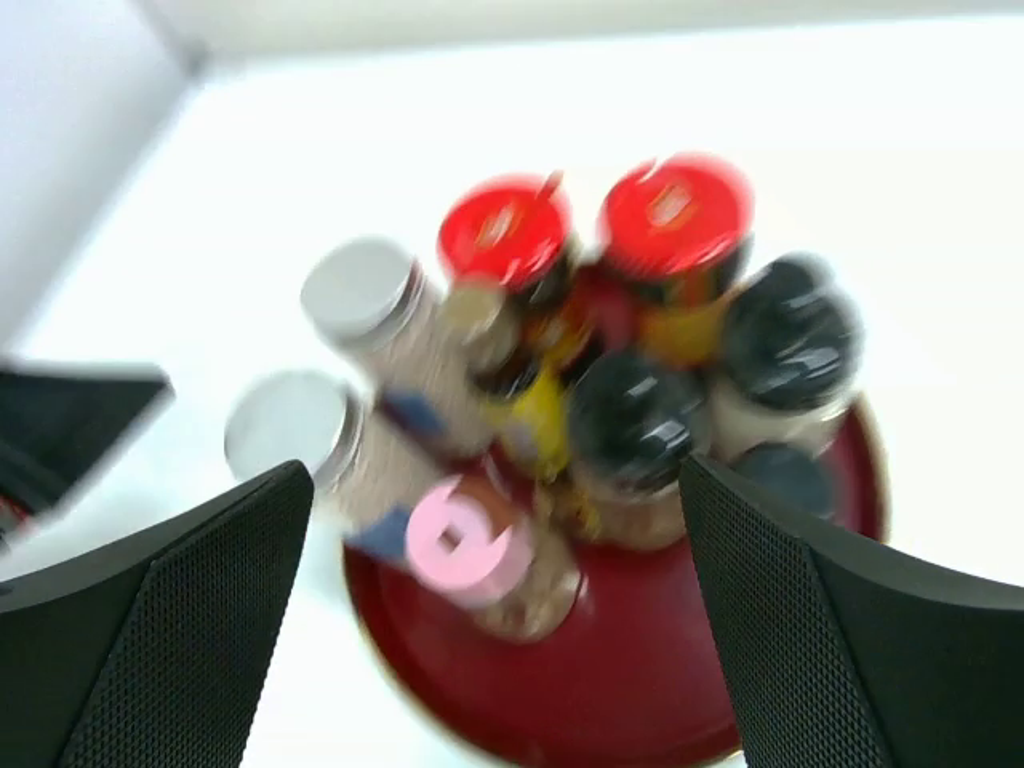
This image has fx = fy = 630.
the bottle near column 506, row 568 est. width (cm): 4.8
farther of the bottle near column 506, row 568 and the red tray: red tray
